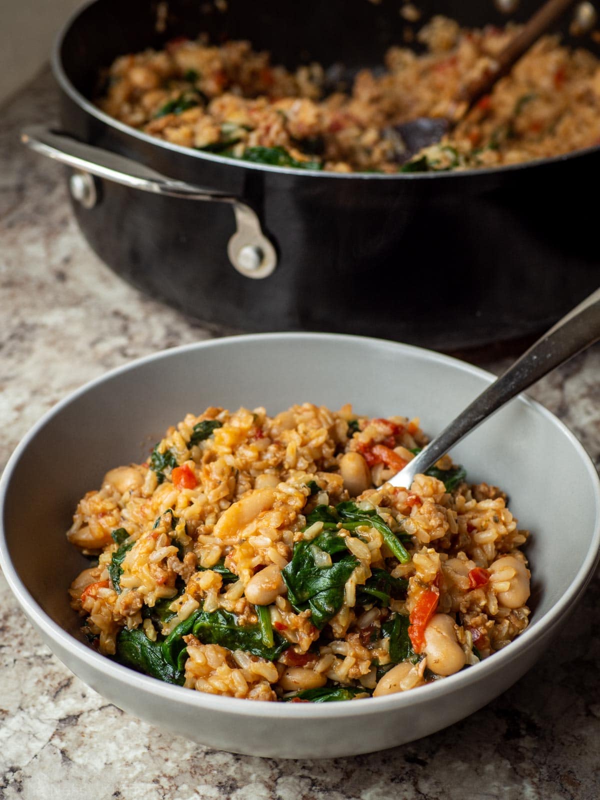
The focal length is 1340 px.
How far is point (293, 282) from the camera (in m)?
0.55
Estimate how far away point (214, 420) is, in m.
0.47
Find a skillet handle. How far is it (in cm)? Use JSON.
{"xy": [150, 180], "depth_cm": 51.6}
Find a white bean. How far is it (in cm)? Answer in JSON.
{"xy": [442, 646], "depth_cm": 39.0}
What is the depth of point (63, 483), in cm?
46.4
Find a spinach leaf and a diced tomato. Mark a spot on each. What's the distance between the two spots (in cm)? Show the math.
Spinach leaf: at (234, 634), depth ≈ 40.2 cm
Diced tomato: at (422, 618), depth ≈ 39.9 cm
Offset across the image ≈ 5.6 cm
Depth offset = 40.2 − 39.9 = 0.3 cm
Distance = √(offset across the image² + depth offset²) = √(5.6² + 0.3²) = 5.6 cm
